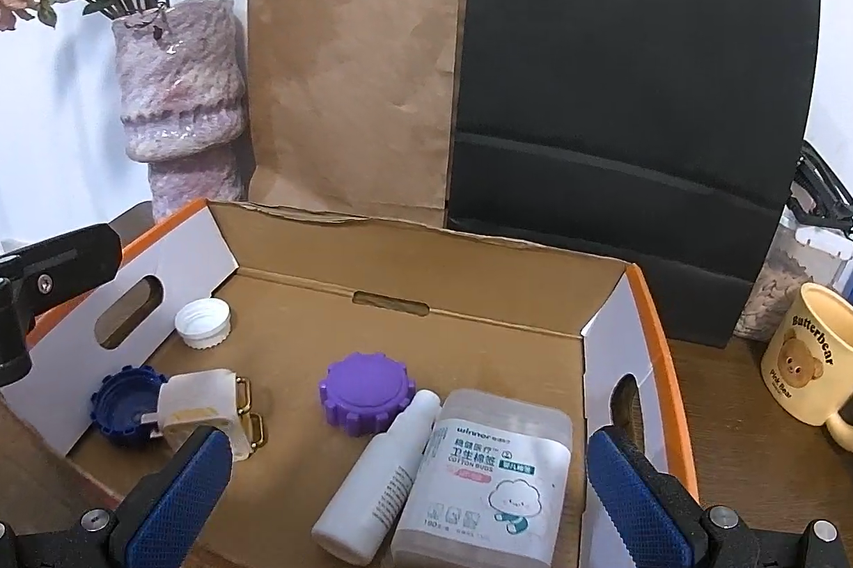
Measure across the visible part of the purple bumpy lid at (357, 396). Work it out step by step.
Real size: about 5.1 cm
Opposite edges: (323, 410), (408, 376)
Size in the image = sqrt((408 - 323)^2 + (410 - 376)^2) = 92 px
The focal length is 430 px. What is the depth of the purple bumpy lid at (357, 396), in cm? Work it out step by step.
Distance = focal length * real size / size in the image = 430 * 5.1 / 92 = 23.8 cm
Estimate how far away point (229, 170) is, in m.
0.391
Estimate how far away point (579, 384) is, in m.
0.257
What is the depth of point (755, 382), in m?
0.255
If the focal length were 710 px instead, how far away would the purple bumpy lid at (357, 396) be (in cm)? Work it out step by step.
Distance = focal length * real size / size in the image = 710 * 5.1 / 92 = 39.4 cm
